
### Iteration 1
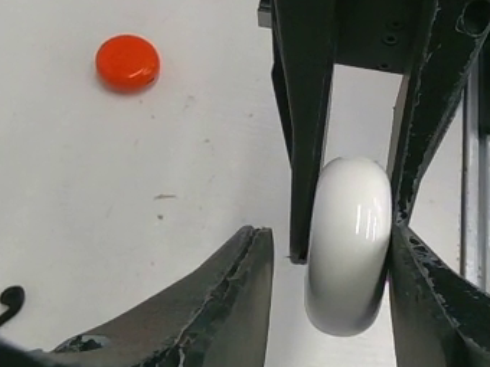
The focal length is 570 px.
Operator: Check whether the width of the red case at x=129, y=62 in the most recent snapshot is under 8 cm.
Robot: yes

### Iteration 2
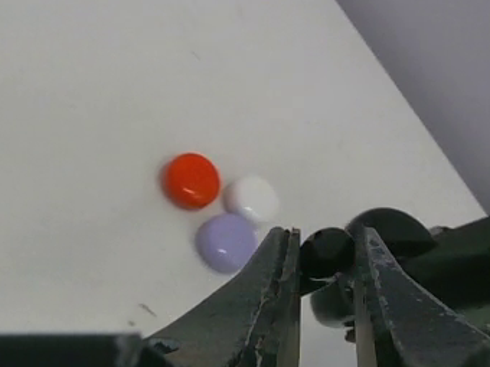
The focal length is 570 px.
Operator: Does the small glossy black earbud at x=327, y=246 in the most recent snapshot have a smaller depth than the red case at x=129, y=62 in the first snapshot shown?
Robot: yes
